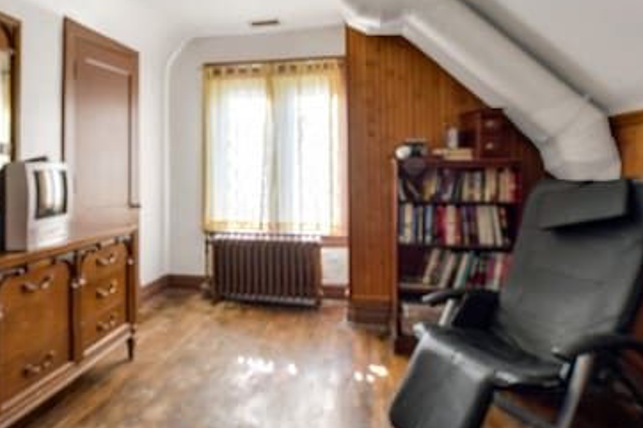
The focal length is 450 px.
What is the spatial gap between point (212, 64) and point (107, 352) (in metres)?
2.76

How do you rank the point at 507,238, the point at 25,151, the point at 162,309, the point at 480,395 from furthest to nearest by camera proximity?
the point at 162,309 → the point at 507,238 → the point at 25,151 → the point at 480,395

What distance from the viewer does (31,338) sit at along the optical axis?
2.03 m

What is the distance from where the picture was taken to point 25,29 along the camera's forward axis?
245cm

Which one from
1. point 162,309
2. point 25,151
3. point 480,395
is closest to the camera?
point 480,395

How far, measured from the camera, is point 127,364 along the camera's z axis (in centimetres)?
286

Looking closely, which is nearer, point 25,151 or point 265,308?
point 25,151

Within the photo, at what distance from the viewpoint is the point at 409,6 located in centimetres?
281

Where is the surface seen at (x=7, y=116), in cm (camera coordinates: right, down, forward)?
(-182, -57, 238)

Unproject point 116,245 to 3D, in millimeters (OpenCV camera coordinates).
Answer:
(-1254, 184, 2653)

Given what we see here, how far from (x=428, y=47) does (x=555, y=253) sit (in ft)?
5.42

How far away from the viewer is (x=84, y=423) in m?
2.22

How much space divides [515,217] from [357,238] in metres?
1.13

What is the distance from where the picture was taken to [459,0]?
112 inches

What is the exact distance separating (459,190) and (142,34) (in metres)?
2.88

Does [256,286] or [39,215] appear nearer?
[39,215]

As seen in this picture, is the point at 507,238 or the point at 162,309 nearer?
the point at 507,238

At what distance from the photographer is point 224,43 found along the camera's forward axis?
13.8 ft

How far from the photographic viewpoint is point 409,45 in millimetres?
3531

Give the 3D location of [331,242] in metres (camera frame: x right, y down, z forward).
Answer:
(0.05, 0.23, 4.23)

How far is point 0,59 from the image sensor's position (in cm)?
228

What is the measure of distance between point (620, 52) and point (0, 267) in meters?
2.99

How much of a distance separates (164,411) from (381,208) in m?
2.10
